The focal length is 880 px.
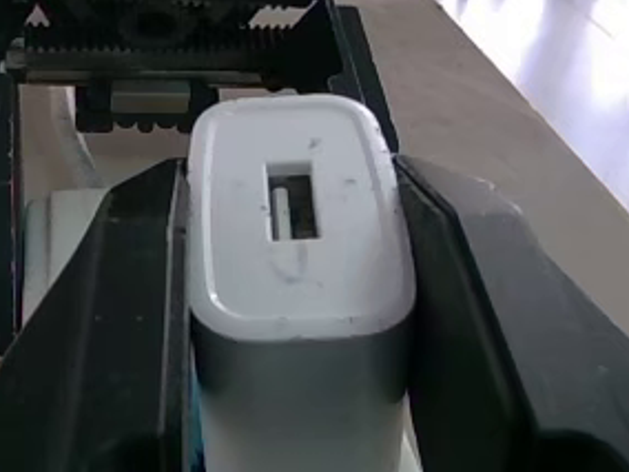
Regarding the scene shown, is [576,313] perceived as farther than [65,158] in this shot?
No

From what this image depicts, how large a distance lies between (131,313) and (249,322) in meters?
0.015

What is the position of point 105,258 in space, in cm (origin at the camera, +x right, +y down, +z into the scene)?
(-1.9, 0.2, 7.6)

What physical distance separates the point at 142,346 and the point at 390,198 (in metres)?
0.037

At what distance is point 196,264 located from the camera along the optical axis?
0.086m

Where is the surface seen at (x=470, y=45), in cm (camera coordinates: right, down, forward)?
(5.2, -6.4, 29.2)

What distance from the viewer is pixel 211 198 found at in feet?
0.306

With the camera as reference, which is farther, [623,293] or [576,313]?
[623,293]

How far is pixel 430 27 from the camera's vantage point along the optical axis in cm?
29.9

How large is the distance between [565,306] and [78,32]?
0.145 m

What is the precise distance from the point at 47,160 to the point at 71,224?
79 millimetres

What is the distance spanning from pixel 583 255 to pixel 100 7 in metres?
0.134

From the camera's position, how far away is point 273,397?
0.286ft

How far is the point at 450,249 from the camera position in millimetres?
79

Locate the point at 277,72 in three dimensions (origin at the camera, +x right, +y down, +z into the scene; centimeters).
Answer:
(-0.8, -3.7, 19.5)

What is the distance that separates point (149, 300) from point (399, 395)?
1.24 inches

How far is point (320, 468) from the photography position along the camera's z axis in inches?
3.81

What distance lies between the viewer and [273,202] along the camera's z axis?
3.76 inches

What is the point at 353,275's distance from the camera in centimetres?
8.7

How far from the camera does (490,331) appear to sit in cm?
7.0
